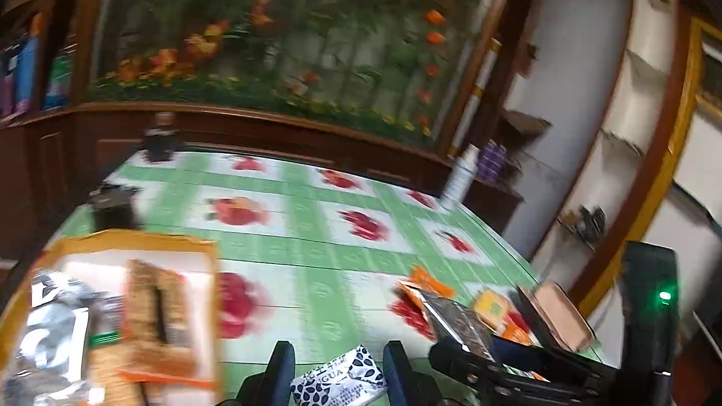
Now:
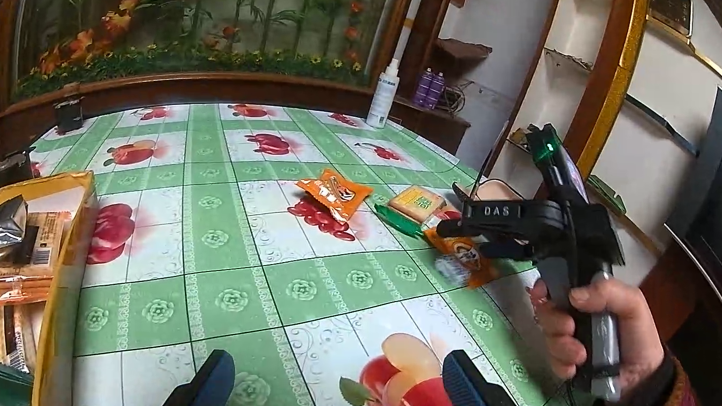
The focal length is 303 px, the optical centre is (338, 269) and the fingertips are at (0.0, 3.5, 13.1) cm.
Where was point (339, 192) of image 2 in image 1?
[429, 293]
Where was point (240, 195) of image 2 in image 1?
[346, 286]
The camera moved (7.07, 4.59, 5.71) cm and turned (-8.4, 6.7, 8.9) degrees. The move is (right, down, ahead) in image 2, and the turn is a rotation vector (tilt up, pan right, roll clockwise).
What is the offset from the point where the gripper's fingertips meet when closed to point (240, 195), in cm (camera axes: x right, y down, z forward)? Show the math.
Match in image 1: (346, 286)
Lens distortion: too large to triangulate
Depth by eye ~ 29.9 cm
Right of the camera ~ -10.3 cm
Down from the camera ~ -7.8 cm
Offset = (right, down, depth) - fingertips = (-10.3, -7.8, 29.9) - (0.0, 3.5, 13.1) = (-10.3, -11.3, 16.8) cm
If I closed now, would that point be between the fingertips? no
